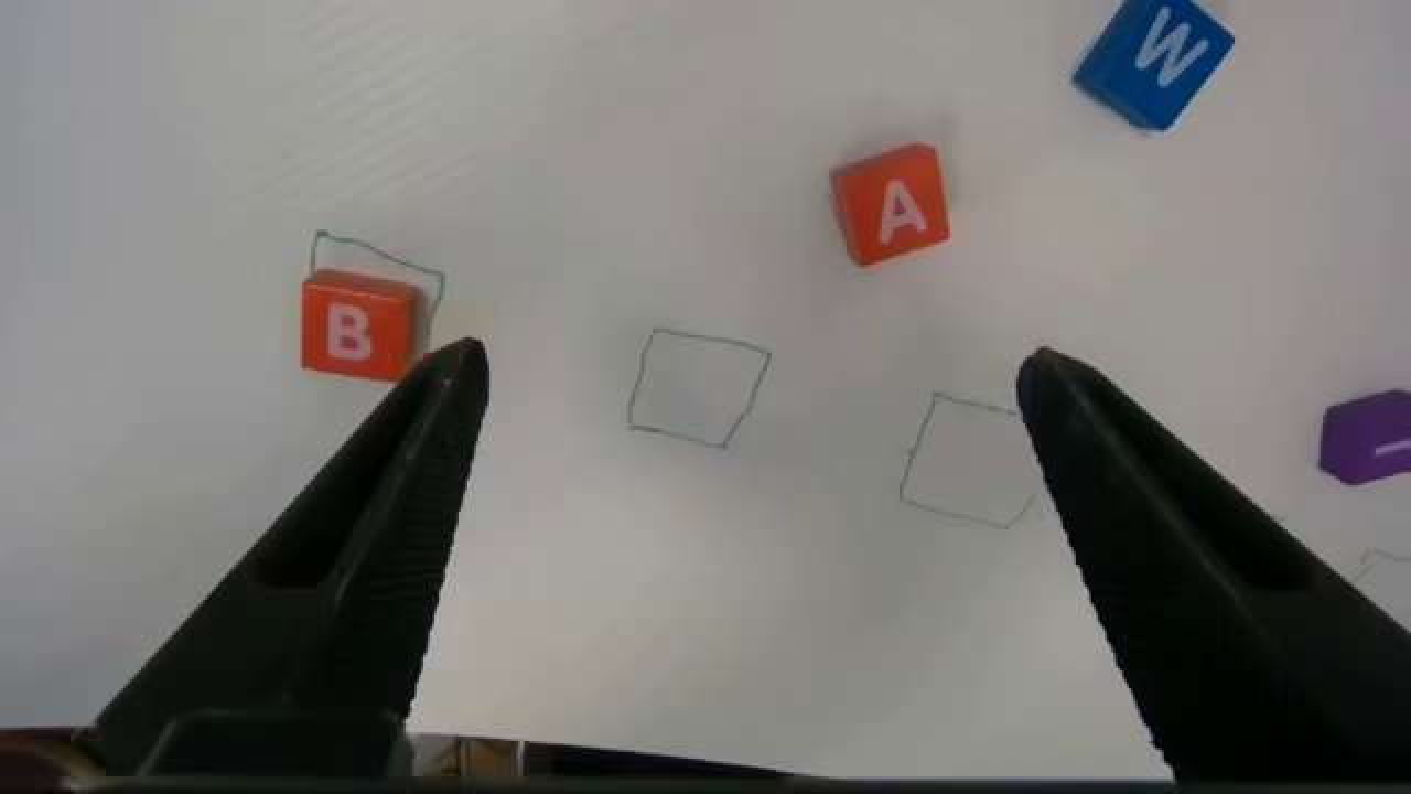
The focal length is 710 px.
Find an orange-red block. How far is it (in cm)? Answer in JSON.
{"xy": [360, 307], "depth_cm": 21.4}
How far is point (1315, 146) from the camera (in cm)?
23.4
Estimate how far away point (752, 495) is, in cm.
27.0
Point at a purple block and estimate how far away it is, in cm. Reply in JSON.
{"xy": [1363, 422], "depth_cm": 27.0}
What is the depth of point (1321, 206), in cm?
24.3
